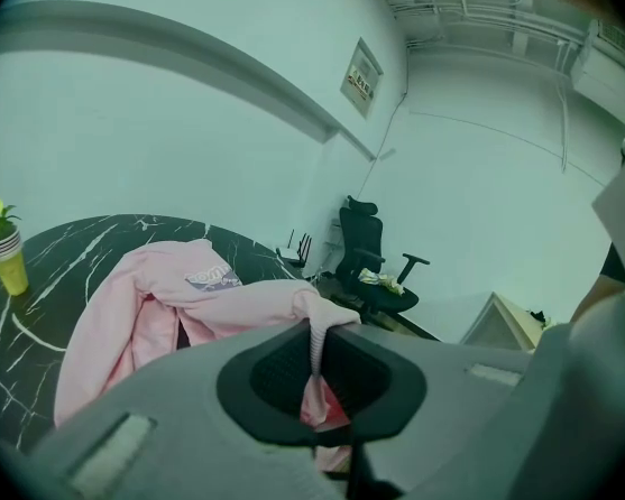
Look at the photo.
Q1. Compute the depth of the point at (311, 159) in camera coordinates.
A1. 1.21 m

Q2. What's the depth to the point at (222, 177)?
A2. 0.84 m

Q3. Could you estimate how far the point at (384, 353) is from the camera?
A3. 0.07 m

Q4. depth of the point at (391, 312)
A4. 1.07 m

